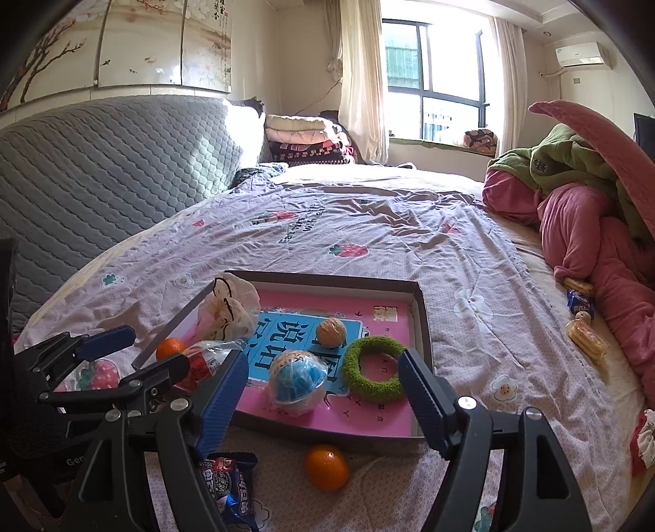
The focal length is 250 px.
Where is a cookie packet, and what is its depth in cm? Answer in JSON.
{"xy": [229, 487], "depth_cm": 13.1}
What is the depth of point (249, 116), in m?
1.397
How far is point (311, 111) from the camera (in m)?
2.253
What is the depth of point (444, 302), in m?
0.334
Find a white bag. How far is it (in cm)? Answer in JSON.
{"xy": [227, 309], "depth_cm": 27.7}
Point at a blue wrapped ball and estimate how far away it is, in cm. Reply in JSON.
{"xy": [297, 379], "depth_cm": 17.3}
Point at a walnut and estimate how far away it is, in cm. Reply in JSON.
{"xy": [330, 332], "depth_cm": 26.2}
